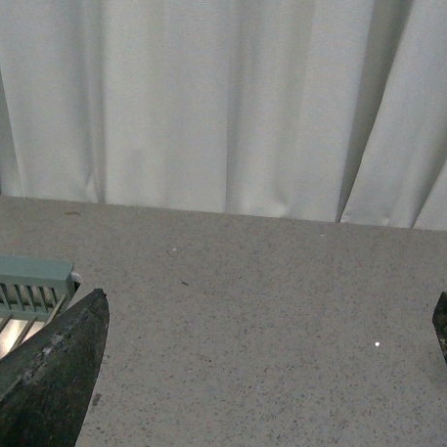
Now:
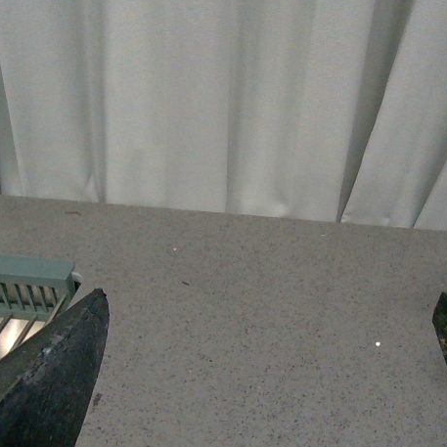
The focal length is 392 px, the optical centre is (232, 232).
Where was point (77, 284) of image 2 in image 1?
[77, 284]
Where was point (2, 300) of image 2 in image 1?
[2, 301]
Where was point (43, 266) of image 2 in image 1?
[43, 267]
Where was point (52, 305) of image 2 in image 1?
[51, 306]
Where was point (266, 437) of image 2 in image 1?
[265, 437]
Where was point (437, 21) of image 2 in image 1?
[436, 21]
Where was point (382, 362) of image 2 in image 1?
[382, 362]
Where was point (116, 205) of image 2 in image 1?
[116, 206]
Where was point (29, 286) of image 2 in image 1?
[29, 286]
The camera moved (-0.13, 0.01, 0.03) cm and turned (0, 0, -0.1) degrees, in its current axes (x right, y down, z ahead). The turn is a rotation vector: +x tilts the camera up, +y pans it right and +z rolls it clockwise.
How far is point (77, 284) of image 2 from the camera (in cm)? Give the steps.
Same point in image 1: (77, 284)
Lens distortion: small
Corrected for the turn = (77, 284) rotated by (0, 0, 0.1) degrees = (77, 284)
Disparity in x = 77 - 77 = 0 px, too small to triangulate
Estimated depth ≈ 52.3 cm
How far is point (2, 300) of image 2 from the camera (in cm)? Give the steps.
Same point in image 1: (2, 301)
Lens distortion: small
Corrected for the turn = (2, 301) rotated by (0, 0, 0.1) degrees = (2, 301)
Disparity in y = 301 - 300 = 1 px, too small to triangulate
Estimated depth ≈ 51.3 cm
